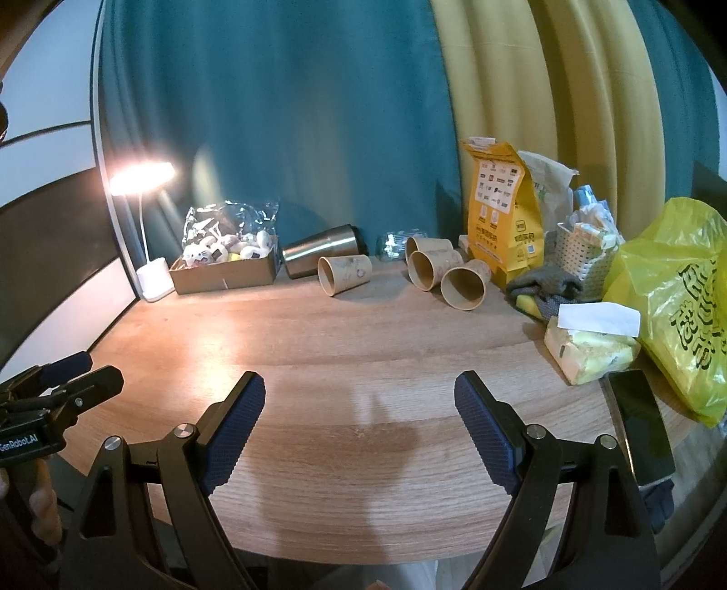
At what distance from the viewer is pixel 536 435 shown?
65 millimetres

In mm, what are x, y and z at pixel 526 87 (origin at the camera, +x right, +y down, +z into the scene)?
(364, -456, 393)

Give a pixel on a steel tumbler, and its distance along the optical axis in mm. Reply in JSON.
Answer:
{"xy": [324, 243], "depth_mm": 556}

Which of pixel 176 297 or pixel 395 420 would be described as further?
pixel 176 297

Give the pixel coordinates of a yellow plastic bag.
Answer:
[682,309]

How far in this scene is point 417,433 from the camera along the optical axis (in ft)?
0.829

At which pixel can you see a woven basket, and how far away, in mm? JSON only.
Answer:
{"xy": [586, 259], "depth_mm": 336}

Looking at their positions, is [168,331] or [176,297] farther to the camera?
[176,297]

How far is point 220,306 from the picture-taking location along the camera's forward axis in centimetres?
50.6

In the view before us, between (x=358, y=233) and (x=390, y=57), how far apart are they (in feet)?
1.312

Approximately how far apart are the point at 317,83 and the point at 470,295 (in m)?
0.512

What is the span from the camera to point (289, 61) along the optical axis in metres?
0.413

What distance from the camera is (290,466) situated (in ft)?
0.755

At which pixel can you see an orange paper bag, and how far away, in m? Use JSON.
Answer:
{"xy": [505, 213], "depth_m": 0.396}

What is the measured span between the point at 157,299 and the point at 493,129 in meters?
0.870

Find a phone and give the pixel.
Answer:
(641, 427)

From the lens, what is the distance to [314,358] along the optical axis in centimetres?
36.7

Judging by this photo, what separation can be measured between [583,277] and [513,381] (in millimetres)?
236

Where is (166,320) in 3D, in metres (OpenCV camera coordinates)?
(-0.398, 0.047, 0.476)

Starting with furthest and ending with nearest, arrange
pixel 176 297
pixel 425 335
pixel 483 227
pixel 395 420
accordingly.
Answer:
pixel 176 297
pixel 483 227
pixel 425 335
pixel 395 420

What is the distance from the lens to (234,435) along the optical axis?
80mm

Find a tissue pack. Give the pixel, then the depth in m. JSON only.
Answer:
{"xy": [591, 345], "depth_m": 0.240}

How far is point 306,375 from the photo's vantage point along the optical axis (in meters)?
0.340
